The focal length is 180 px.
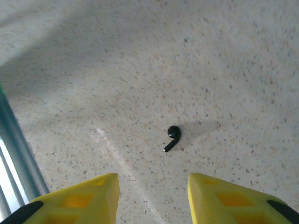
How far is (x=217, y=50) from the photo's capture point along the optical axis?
0.218 m

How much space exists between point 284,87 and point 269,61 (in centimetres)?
3.4

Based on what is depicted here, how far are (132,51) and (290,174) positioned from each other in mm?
232

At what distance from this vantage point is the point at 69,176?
25.6 cm

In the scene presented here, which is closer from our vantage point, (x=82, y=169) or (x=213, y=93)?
(x=213, y=93)

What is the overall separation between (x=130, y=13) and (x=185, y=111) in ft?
0.547

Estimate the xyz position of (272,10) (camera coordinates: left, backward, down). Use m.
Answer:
(-0.139, -0.205, -0.117)

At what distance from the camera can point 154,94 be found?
0.235m

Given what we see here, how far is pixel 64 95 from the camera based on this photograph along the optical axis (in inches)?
11.06

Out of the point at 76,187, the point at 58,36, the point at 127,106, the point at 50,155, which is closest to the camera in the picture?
the point at 76,187

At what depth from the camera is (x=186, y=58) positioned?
0.229m

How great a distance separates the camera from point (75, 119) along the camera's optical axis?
26.8 cm

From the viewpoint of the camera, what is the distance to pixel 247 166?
19.1 cm

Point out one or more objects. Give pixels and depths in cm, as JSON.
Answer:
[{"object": "aluminium frame rail", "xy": [14, 154], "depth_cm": 29.9}]

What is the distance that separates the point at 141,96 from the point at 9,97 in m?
0.250

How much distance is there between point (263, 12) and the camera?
208mm

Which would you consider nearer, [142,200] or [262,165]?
[262,165]

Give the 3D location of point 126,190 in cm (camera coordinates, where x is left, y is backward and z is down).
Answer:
(3.0, -22.8, 9.7)
